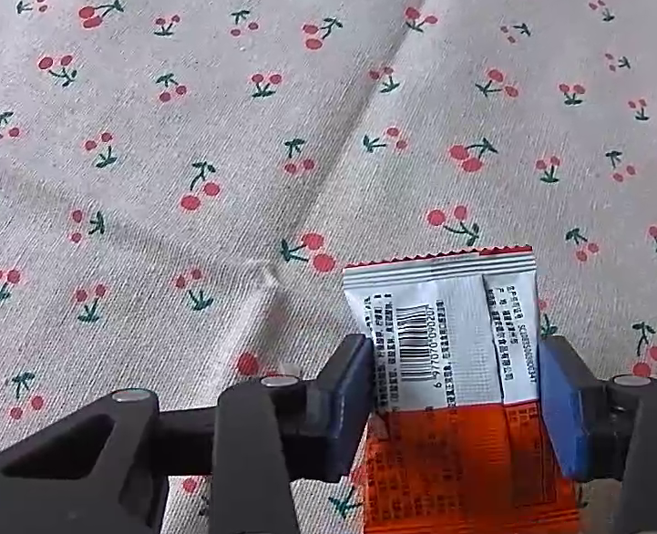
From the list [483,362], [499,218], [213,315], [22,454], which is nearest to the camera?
[22,454]

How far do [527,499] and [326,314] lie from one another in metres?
0.08

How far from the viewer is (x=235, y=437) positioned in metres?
0.09

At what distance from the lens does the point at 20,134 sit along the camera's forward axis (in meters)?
0.21

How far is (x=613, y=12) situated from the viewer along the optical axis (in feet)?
0.87

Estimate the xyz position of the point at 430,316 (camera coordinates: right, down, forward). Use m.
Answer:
(0.023, 0.011, 0.151)

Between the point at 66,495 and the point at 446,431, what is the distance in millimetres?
89

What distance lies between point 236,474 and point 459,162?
0.16 metres

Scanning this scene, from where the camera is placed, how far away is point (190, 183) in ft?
0.69

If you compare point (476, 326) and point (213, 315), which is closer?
point (476, 326)

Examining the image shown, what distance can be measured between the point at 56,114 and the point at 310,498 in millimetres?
147

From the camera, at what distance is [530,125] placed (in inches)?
9.18

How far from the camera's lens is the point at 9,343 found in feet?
0.60

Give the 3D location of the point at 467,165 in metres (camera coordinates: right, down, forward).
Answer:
(0.046, -0.034, 0.221)

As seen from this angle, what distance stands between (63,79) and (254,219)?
0.09 meters

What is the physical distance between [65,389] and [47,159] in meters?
0.08

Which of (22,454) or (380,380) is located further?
(380,380)

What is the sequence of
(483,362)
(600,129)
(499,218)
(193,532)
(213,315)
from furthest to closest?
1. (600,129)
2. (499,218)
3. (213,315)
4. (193,532)
5. (483,362)

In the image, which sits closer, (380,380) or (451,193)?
(380,380)

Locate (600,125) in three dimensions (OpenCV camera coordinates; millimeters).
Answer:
(102, -53, 237)

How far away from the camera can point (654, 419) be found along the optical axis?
0.281 ft

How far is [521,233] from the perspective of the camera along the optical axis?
0.21m

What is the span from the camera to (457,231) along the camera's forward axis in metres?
0.21
